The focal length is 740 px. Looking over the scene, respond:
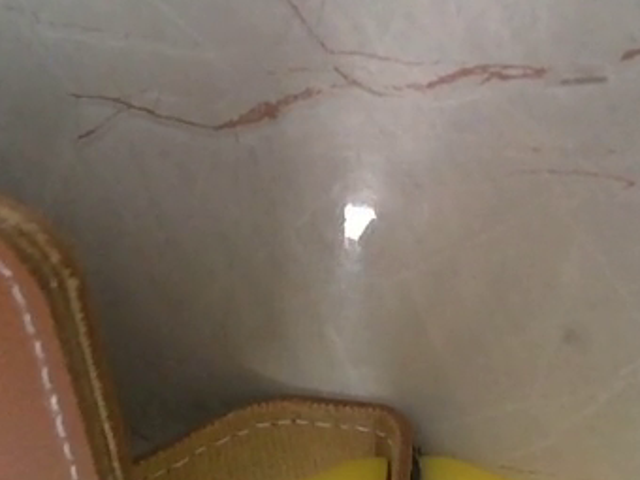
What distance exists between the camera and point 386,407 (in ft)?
0.295

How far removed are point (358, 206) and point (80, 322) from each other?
0.033 metres

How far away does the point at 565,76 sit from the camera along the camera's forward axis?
64 mm

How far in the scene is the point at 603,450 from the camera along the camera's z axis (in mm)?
81

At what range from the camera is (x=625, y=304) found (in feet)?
0.235

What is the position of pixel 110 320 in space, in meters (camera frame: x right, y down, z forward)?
(-0.028, 0.011, 0.102)

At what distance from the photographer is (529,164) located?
69 millimetres

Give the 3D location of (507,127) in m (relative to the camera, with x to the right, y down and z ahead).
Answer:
(0.018, -0.011, 0.068)

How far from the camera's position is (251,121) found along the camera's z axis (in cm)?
7.8

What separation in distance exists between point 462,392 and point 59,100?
57mm

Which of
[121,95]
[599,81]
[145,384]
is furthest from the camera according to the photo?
[145,384]

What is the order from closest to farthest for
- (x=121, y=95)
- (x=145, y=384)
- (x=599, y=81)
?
(x=599, y=81) → (x=121, y=95) → (x=145, y=384)

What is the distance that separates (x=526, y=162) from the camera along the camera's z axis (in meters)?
0.069

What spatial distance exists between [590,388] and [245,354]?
4.2 cm

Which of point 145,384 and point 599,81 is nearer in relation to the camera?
point 599,81

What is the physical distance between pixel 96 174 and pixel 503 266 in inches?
1.92

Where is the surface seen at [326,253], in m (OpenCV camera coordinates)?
(0.001, 0.001, 0.083)

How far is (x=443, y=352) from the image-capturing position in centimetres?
8.3

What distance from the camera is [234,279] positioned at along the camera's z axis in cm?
9.0

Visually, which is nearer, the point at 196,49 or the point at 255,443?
the point at 196,49

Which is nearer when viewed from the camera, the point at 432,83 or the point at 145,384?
the point at 432,83

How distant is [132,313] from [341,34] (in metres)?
0.049
